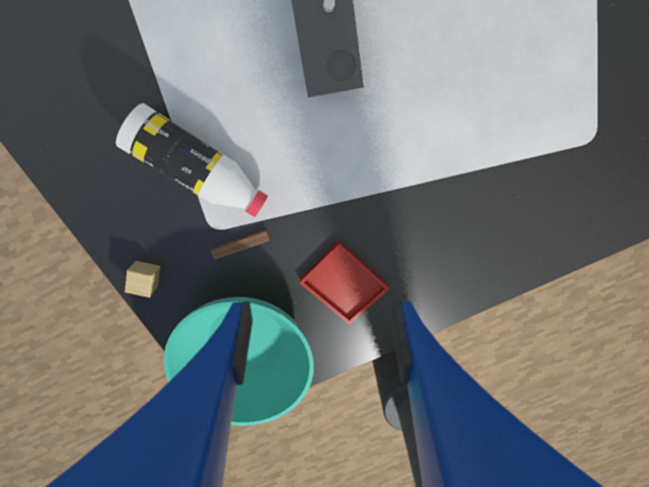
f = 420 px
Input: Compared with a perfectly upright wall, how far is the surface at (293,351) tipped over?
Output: 42 deg
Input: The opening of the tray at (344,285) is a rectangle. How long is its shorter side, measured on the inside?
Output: 0.065 m
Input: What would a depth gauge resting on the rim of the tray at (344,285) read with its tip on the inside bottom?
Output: 0.008 m
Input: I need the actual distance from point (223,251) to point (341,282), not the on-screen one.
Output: 0.155 m
